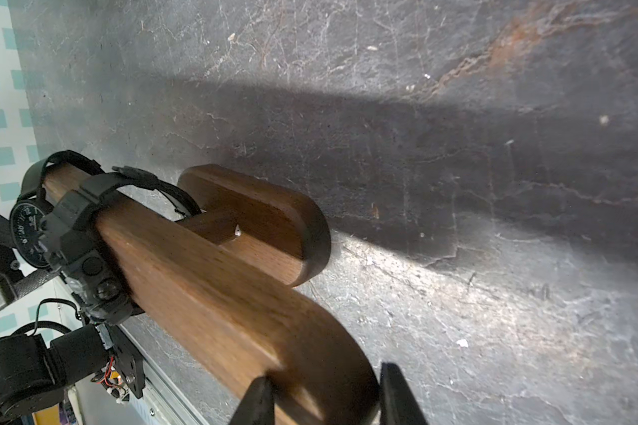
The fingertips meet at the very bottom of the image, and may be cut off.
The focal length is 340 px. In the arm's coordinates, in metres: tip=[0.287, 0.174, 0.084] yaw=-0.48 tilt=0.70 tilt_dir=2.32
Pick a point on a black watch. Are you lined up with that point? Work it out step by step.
Black watch: at (31, 208)
Going straight down, the gripper lands at: (320, 402)
Offset right in the picture ~ -0.204 m
Offset up in the picture ~ 0.024 m
Picture right, in the arm's axes = (cos(yaw), sin(yaw)) = (cos(-0.48), sin(-0.48)) = (0.887, -0.462)
Picture up, in the arm's axes = (-sin(yaw), cos(yaw)) = (0.462, 0.887)
Move = offset right * picture right + offset up * picture up = -0.204 * (0.887, -0.462) + 0.024 * (0.462, 0.887) = (-0.170, 0.116) m
Target = tip + move = (0.287, 0.174) + (-0.170, 0.116) = (0.117, 0.290) m
Length of the move = sqrt((-0.170)**2 + 0.116**2) = 0.206 m
Lined up (within 0.02 m)? 0.206 >= 0.02, so no
